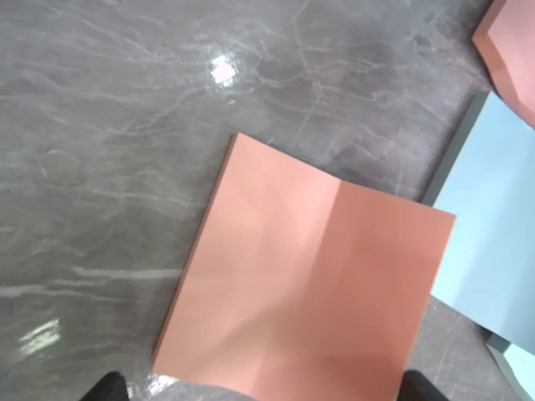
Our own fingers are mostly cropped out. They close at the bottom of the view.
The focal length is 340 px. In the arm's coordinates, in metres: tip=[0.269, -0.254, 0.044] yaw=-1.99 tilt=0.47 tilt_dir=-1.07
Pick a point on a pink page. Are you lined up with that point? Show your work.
Pink page: at (301, 298)
Going straight down, the gripper lands at: (245, 346)
Error right in the image ≈ 0.020 m
Error up in the image ≈ 0.014 m
Image right, in the arm's axes = (cos(yaw), sin(yaw)) = (cos(-1.99), sin(-1.99)) = (-0.407, -0.913)
Image up, in the arm's axes = (-sin(yaw), cos(yaw)) = (0.913, -0.407)
Move = error right × image right + error up × image up = 0.020 × (-0.407, -0.913) + 0.014 × (0.913, -0.407) = (0.005, -0.024) m
Target = tip + move = (0.269, -0.254) + (0.005, -0.024) = (0.274, -0.278) m
Length of the move = √(0.005² + (-0.024)²) = 0.025 m
Lined up (within 0.02 m)? 0.025 ≥ 0.02, so no
